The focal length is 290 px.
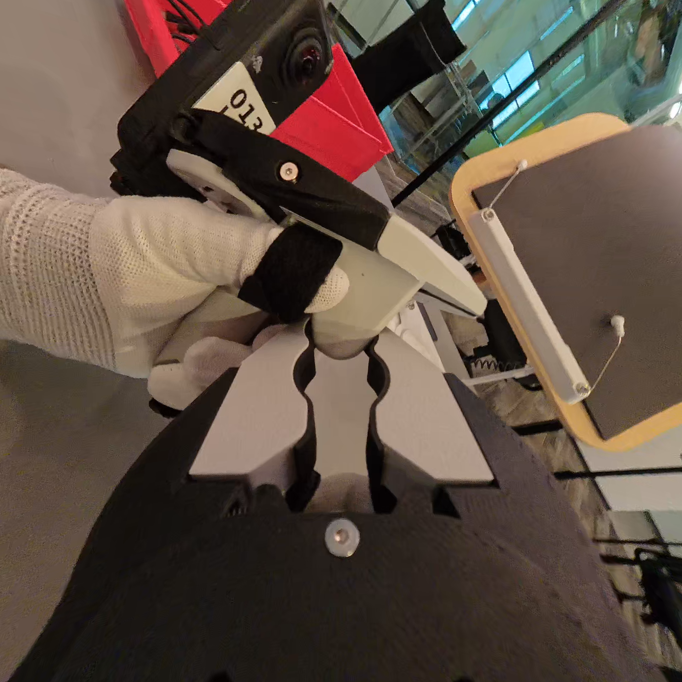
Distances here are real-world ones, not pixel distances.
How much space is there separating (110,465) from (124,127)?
6.78 inches

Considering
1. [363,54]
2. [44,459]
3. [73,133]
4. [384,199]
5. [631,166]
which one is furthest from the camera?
[363,54]

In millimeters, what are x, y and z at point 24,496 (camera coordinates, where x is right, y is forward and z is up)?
(-153, 138, -75)

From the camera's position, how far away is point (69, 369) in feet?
0.547

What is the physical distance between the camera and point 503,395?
279.4cm

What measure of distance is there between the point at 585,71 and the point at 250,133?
650.4 centimetres

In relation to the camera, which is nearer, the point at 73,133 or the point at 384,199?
the point at 73,133

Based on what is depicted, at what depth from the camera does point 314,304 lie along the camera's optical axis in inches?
4.19

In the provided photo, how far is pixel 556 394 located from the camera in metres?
0.285

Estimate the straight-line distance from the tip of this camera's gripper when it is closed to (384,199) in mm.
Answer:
559

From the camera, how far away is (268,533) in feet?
0.163

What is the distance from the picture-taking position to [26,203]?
0.299 feet

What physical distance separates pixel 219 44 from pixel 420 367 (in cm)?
15.6

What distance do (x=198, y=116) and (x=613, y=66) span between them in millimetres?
6319

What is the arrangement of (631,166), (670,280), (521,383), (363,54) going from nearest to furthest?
1. (670,280)
2. (631,166)
3. (363,54)
4. (521,383)

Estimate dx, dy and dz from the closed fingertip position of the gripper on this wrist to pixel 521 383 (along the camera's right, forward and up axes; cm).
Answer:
(97.6, 139.0, -24.2)

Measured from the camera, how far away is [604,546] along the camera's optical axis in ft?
10.151

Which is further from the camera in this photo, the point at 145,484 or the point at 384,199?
the point at 384,199

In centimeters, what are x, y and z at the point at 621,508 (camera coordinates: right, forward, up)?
(341.8, 348.3, -203.5)

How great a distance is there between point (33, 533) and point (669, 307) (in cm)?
53.2

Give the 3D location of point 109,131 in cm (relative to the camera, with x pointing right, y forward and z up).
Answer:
(-19.8, 24.4, 17.9)

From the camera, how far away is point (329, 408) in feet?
0.943

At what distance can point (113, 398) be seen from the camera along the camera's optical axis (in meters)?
0.175

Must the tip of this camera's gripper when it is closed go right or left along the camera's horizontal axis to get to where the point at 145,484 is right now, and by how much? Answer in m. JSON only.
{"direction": "left", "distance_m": 0.042}

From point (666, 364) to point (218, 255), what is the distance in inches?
16.58

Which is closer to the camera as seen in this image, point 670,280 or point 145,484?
point 145,484

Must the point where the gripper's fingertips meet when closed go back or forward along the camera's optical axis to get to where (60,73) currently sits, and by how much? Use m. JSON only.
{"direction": "forward", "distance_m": 0.084}
